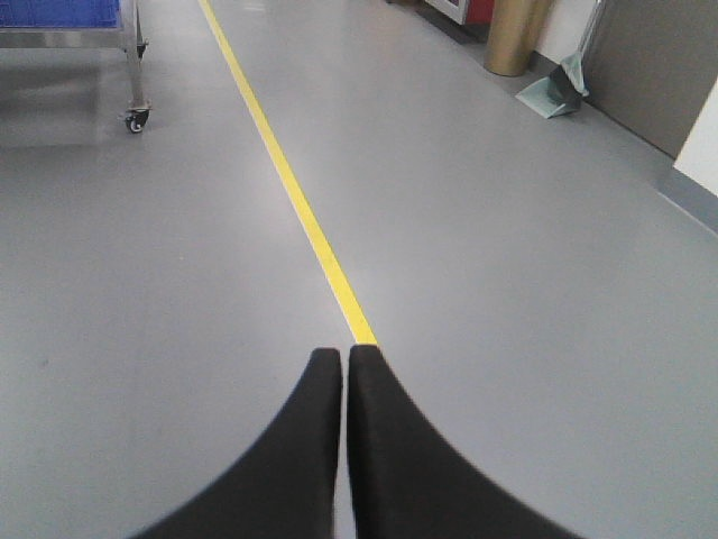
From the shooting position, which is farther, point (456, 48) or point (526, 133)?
point (456, 48)

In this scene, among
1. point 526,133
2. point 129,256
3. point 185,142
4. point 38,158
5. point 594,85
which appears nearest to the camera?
point 129,256

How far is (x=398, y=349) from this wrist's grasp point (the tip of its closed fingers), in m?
1.332

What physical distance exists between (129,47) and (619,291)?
1852 millimetres

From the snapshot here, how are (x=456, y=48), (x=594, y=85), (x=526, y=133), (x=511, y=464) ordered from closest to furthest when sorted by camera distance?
(x=511, y=464) → (x=526, y=133) → (x=594, y=85) → (x=456, y=48)

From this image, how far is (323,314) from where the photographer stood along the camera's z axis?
149.6 cm

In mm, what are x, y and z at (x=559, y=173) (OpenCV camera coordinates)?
(869, -290, 2273)

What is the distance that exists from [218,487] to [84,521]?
1.164 meters

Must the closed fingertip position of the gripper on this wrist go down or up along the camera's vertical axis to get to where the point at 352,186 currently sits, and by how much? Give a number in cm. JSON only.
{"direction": "up", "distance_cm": 24.1}

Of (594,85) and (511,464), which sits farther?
(594,85)

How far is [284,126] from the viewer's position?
7.701ft

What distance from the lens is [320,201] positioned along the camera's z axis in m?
1.924

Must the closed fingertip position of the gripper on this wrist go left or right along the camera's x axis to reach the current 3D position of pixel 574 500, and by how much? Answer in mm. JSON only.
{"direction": "right", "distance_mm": 471}

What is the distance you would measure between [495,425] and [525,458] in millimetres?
94

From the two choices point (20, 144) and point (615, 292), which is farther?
point (20, 144)

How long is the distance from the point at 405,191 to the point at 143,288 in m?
0.984

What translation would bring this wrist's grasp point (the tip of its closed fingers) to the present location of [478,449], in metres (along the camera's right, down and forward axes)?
(0.289, 0.420, 1.101)

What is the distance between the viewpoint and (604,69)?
269.8 centimetres

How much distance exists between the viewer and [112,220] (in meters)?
1.732

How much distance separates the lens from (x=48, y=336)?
135.0cm

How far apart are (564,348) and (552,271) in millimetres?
331

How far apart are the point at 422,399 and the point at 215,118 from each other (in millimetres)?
1556

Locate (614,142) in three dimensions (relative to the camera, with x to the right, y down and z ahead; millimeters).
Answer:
(1236, -474, 2578)

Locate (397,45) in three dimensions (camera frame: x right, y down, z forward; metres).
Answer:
(0.309, -1.201, 3.354)

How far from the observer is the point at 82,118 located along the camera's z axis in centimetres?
223.2

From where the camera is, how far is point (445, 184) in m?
2.107

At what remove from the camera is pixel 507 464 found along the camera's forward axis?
120.1 cm
